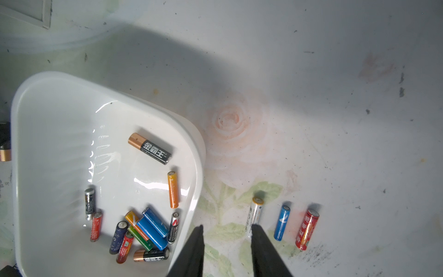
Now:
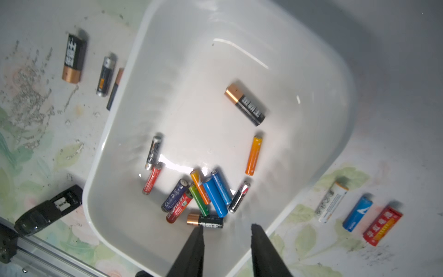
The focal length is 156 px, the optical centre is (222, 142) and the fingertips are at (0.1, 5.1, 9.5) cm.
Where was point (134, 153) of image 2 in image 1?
[70, 209]
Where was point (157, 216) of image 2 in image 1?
[109, 258]
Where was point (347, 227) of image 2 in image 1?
[276, 237]
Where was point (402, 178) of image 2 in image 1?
[311, 182]
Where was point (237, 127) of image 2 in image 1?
[151, 168]
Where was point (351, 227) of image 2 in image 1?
[278, 236]
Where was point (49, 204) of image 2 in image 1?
[10, 269]
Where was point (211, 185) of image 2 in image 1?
[144, 223]
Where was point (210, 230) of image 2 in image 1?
[156, 263]
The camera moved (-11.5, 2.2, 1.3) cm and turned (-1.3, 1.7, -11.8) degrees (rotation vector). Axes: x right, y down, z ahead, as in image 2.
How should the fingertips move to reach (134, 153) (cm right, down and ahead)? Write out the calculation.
Match in image 1: (70, 209)
Lens distortion: small
Corrected for the turn = (70, 209) rotated by (1.3, -1.7, 11.8) degrees = (51, 173)
Disparity in x = 51 - 134 = -83 px
Pixels from centre = 51 - 222 = -171 px
Depth = (focal length * move right - pixels from centre * move ahead) / disparity = (156 * (-11.5) - (-171) * 1.3) / (-83) = (-1794 - (-222.3)) / (-83) = -1571.7 / (-83) = 18.9 cm
Right of the camera = (x - centre x) * depth / focal length = (134 - 222) * 18.9 / 156 = -10.7 cm
Down from the camera = (y - centre y) * depth / focal length = (153 - 142) * 18.9 / 156 = 1.3 cm
From the fingertips = (right, down, depth) - fingertips = (-10.7, 1.3, 18.9) - (0.1, 5.1, 9.5) = (-10.8, -3.8, 9.4) cm
Between the fingers? no
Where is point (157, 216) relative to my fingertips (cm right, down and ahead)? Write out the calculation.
Match in image 1: (109, 258)
Lens distortion: small
Corrected for the turn = (109, 258) rotated by (1.3, -1.7, 11.8) degrees = (82, 229)
Disparity in x = 82 - 157 = -75 px
Pixels from centre = 82 - 222 = -140 px
Depth = (focal length * move right - pixels from centre * move ahead) / disparity = (156 * (-11.5) - (-140) * 1.3) / (-75) = (-1794 - (-182)) / (-75) = -1612 / (-75) = 21.5 cm
Right of the camera ≈ -9.0 cm
Down from the camera ≈ 9.5 cm
From the fingertips = (right, down, depth) - fingertips = (-9.0, 9.5, 21.5) - (0.1, 5.1, 9.5) = (-9.1, 4.4, 12.0) cm
Between the fingers? no
